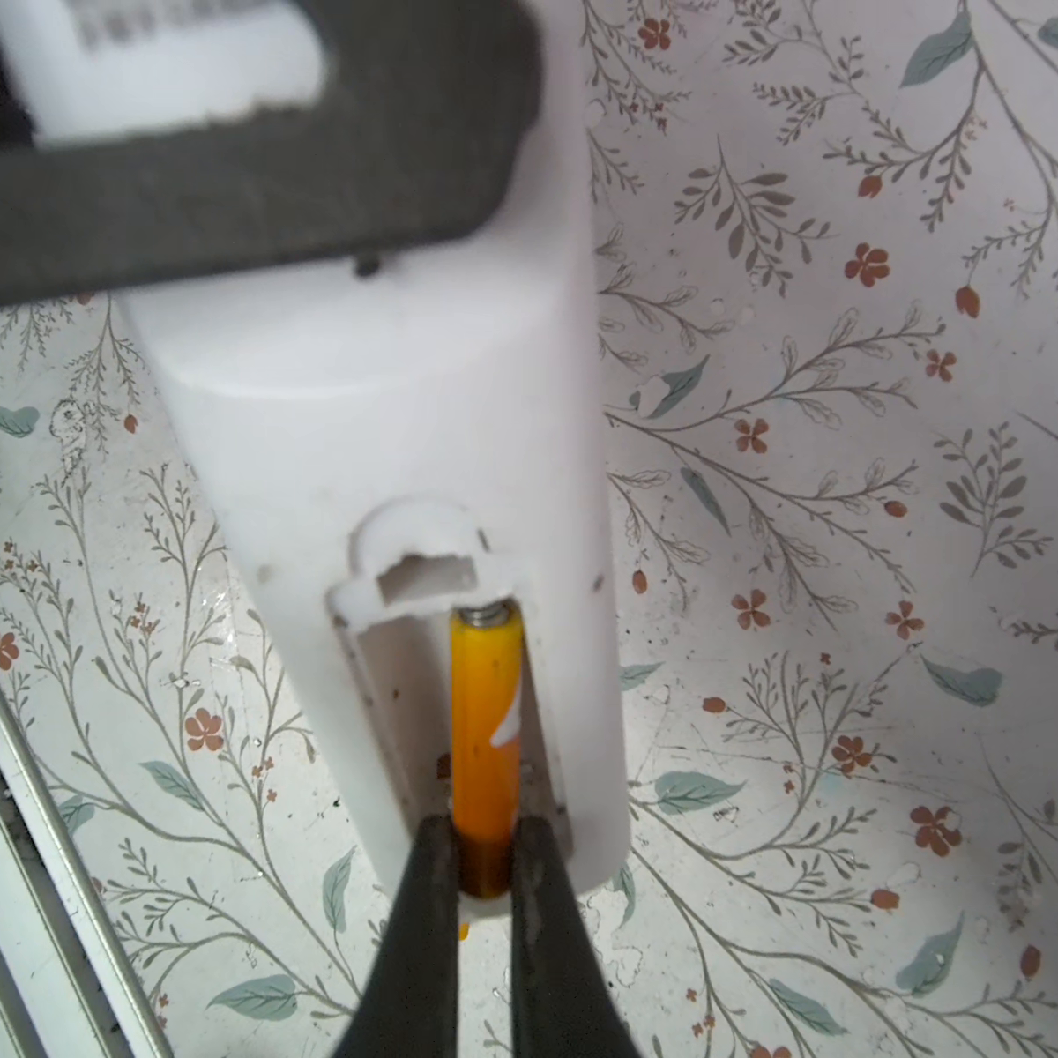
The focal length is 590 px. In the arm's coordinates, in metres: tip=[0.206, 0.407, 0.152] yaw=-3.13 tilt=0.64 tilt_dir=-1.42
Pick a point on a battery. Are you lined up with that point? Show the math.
Battery: pixel (486, 716)
Going straight down, the gripper lands at: (479, 852)
Offset right in the image ≈ 0.003 m
Offset up in the image ≈ 0.022 m
Image right, in the arm's axes = (cos(yaw), sin(yaw)) = (cos(-3.13), sin(-3.13)) = (-1.000, -0.012)
Image up, in the arm's axes = (-sin(yaw), cos(yaw)) = (0.012, -1.000)
Move = offset right × image right + offset up × image up = 0.003 × (-1.000, -0.012) + 0.022 × (0.012, -1.000) = (-0.003, -0.022) m
Goal = tip + move = (0.206, 0.407) + (-0.003, -0.022) = (0.203, 0.385) m
Length of the move = √((-0.003)² + (-0.022)²) = 0.022 m
Lined up (within 0.02 m)? 0.022 ≥ 0.02, so no
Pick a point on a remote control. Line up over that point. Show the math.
Remote control: pixel (380, 412)
Going straight down, the gripper lands at: (479, 852)
Offset right in the image ≈ -0.005 m
Offset up in the image ≈ 0.053 m
Image right, in the arm's axes = (cos(yaw), sin(yaw)) = (cos(-3.13), sin(-3.13)) = (-1.000, -0.012)
Image up, in the arm's axes = (-sin(yaw), cos(yaw)) = (0.012, -1.000)
Move = offset right × image right + offset up × image up = -0.005 × (-1.000, -0.012) + 0.053 × (0.012, -1.000) = (0.006, -0.053) m
Goal = tip + move = (0.206, 0.407) + (0.006, -0.053) = (0.212, 0.354) m
Length of the move = √(0.006² + (-0.053)²) = 0.053 m
Already lined up (within 0.02 m)? 0.053 ≥ 0.02, so no
